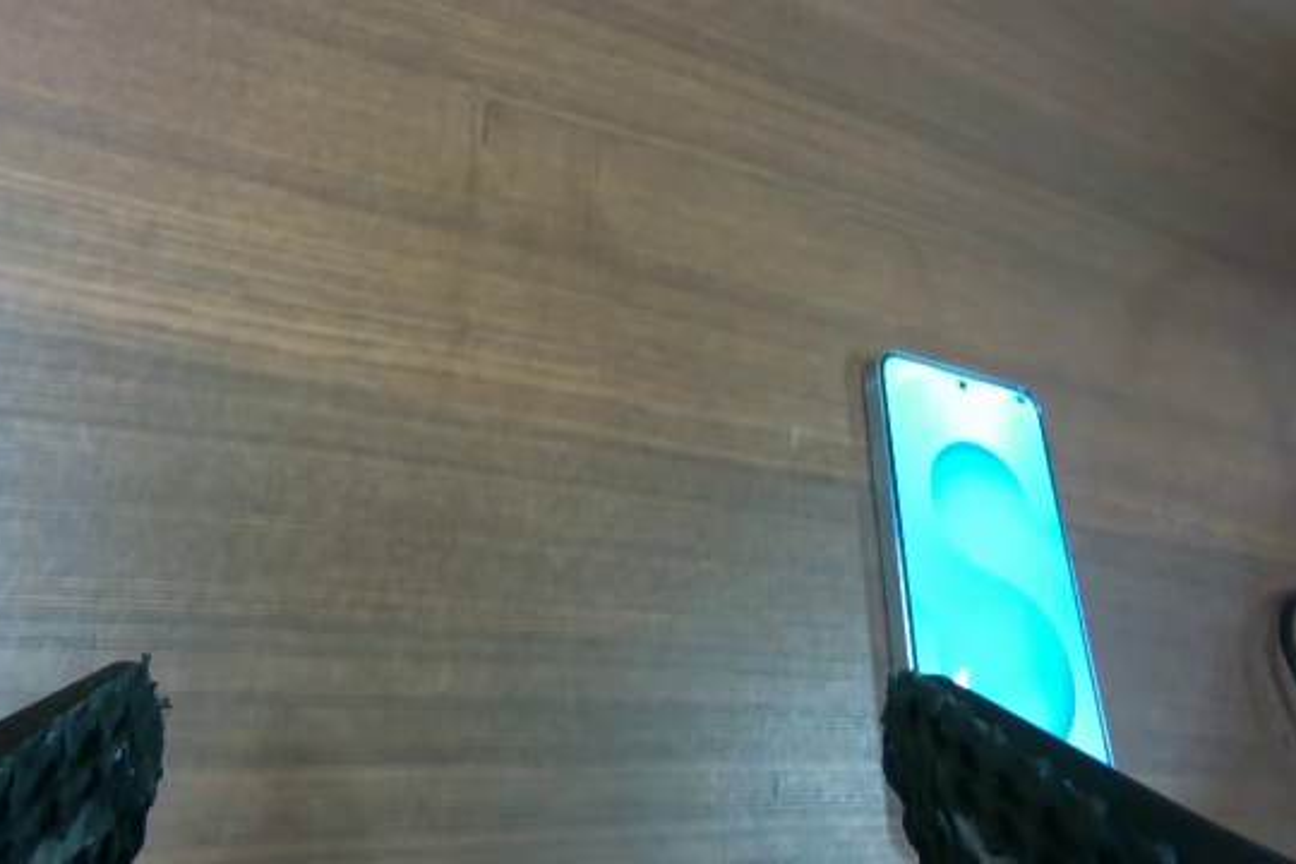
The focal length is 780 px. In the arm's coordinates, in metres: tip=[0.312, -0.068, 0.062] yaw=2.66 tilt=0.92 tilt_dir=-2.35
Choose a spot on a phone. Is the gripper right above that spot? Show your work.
Phone: pixel (987, 625)
Where the gripper would land: (399, 733)
Offset right in the picture ≈ 0.166 m
Offset up in the picture ≈ 0.032 m
Picture right, in the arm's axes = (cos(yaw), sin(yaw)) = (cos(2.66), sin(2.66)) = (-0.886, 0.463)
Picture up, in the arm's axes = (-sin(yaw), cos(yaw)) = (-0.463, -0.886)
Move = offset right × picture right + offset up × picture up = 0.166 × (-0.886, 0.463) + 0.032 × (-0.463, -0.886) = (-0.162, 0.049) m
Target = tip + move = (0.312, -0.068) + (-0.162, 0.049) = (0.150, -0.019) m
Distance to move = √((-0.162)² + 0.049²) = 0.169 m
Lined up (within 0.02 m)? 0.169 ≥ 0.02, so no
